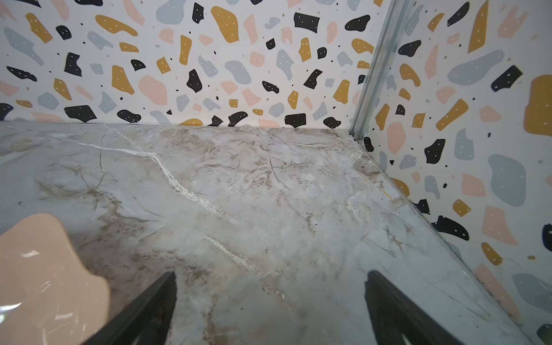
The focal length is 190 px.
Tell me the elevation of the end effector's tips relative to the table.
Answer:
about 10.4cm
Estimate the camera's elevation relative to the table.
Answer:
about 20.1cm
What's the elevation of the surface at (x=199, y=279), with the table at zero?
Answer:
about 0.0cm
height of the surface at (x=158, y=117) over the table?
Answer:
about 0.0cm
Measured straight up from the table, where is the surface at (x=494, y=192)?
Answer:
about 5.0cm
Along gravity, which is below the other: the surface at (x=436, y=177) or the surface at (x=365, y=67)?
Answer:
the surface at (x=436, y=177)
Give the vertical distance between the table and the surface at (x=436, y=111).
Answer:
about 10.1cm
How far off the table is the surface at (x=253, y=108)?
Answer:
about 2.5cm
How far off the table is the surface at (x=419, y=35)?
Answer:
about 19.3cm
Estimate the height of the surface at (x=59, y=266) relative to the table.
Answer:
about 4.9cm
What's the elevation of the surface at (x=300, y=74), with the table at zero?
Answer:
about 10.4cm
